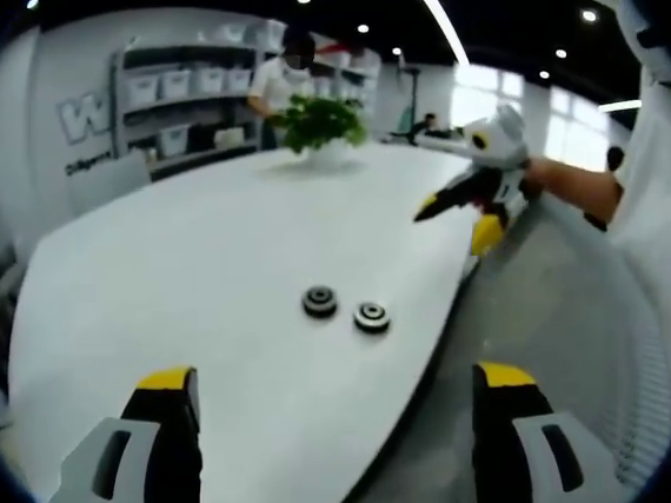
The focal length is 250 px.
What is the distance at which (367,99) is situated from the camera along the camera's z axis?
3.935 m

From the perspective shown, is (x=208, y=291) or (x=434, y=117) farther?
(x=434, y=117)

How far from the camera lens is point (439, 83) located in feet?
12.771

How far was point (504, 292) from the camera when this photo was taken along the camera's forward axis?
0.265 meters

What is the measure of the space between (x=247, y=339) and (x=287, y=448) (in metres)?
0.132

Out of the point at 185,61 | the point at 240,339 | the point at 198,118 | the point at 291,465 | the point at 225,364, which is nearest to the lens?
the point at 291,465

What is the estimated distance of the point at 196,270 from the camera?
1.190ft

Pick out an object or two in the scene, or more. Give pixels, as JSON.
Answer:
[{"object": "person", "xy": [280, 75]}]

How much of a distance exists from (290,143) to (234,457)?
943 mm

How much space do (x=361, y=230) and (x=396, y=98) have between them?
5.049 metres

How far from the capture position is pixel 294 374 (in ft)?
0.736

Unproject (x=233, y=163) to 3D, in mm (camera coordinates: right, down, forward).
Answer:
(-505, -443, 1125)

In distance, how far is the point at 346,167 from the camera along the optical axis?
98.9cm

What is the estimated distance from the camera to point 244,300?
1.022 feet

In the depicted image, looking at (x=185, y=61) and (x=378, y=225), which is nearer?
(x=378, y=225)

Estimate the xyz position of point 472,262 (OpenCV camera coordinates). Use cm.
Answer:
(24.8, 1.8, 40.6)

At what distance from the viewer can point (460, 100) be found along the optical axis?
381.8 centimetres

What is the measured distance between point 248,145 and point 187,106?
0.904m
